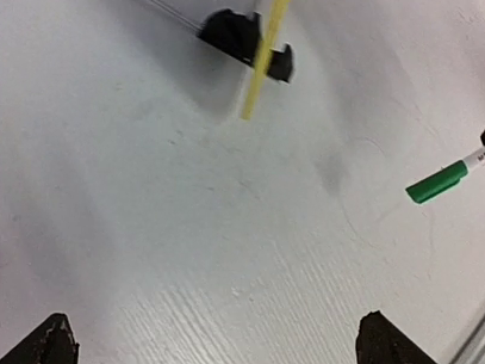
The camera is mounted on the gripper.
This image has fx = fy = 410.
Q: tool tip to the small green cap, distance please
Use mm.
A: 196 millimetres.
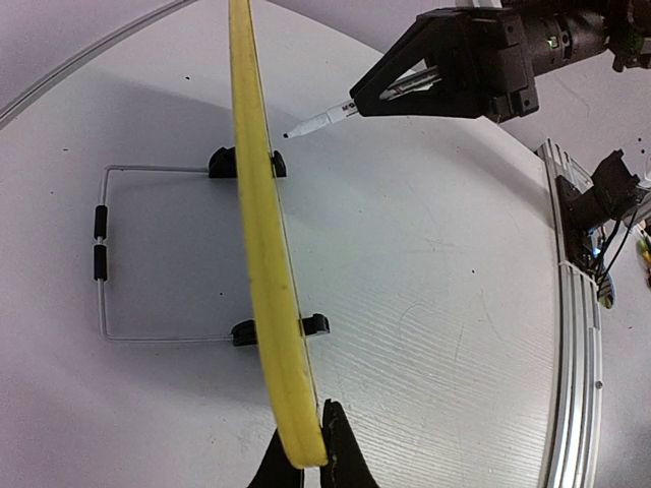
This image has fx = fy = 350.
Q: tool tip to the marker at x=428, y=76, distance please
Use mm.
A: 197 millimetres.
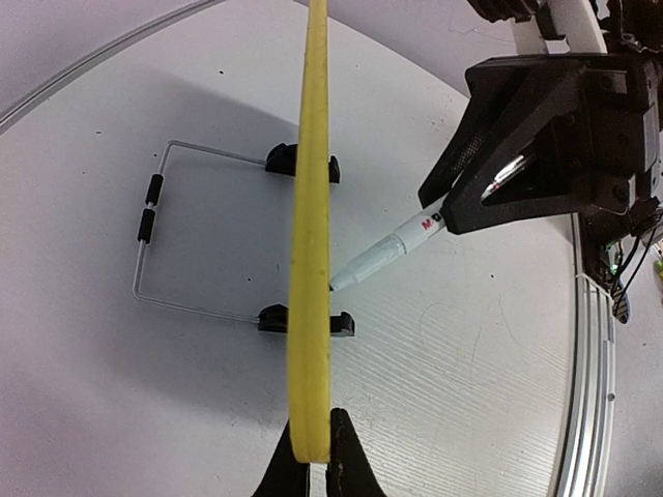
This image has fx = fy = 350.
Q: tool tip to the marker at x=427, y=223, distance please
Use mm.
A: 79 millimetres.
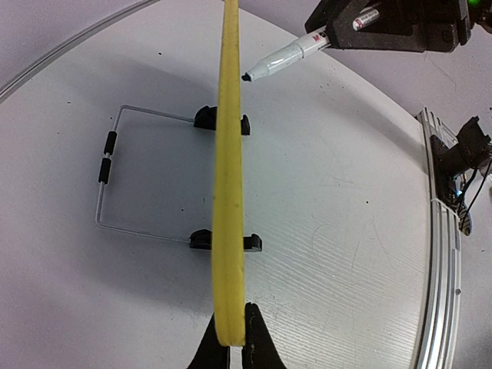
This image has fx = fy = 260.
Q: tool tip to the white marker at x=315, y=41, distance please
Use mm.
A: 123 millimetres.
